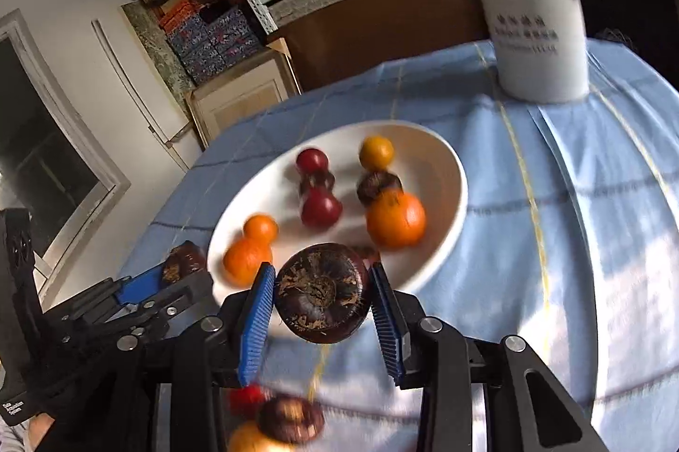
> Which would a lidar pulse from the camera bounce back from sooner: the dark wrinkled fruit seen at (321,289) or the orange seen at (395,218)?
the dark wrinkled fruit
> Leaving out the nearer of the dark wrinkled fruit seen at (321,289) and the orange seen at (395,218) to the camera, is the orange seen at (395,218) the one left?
yes
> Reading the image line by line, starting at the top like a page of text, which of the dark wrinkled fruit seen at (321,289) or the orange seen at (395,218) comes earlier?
the orange
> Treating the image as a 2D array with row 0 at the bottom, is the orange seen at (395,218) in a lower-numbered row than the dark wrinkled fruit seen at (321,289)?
no
